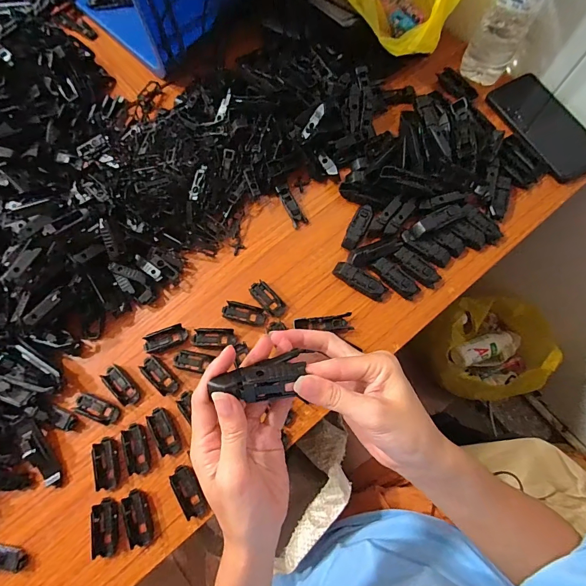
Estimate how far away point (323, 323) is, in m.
0.405
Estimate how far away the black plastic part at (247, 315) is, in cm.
41.7
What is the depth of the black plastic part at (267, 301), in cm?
42.4
